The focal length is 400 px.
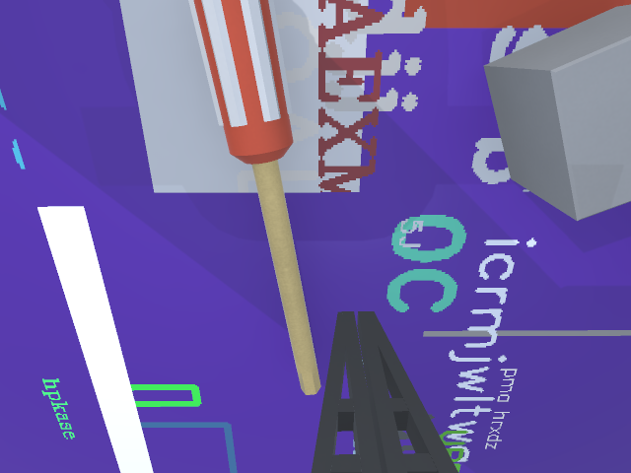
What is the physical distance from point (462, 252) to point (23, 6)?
0.134 metres

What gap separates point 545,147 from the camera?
0.086 m

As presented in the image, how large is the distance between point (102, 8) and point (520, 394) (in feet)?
0.591

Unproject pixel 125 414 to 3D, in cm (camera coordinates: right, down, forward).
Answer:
(-7.3, 6.8, 15.3)

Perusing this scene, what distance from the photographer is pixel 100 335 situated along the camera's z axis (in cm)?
13.7

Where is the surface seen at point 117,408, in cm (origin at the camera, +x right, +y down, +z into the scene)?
(-7.5, 6.6, 15.1)

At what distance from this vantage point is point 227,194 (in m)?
0.116

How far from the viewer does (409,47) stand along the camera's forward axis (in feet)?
0.327

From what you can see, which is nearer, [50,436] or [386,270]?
[386,270]

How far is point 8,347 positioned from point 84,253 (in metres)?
0.051

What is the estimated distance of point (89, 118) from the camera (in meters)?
0.106

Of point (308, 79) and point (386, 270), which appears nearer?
point (308, 79)

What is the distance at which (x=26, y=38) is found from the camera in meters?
0.098

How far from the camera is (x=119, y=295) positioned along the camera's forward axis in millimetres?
130

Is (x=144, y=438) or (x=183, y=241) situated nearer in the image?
(x=183, y=241)

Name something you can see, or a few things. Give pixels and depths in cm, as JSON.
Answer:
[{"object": "screwdriver", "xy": [258, 136], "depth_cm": 9.2}, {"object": "block", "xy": [569, 114], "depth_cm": 7.5}]

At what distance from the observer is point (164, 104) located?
0.345 feet

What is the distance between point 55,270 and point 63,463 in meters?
0.094
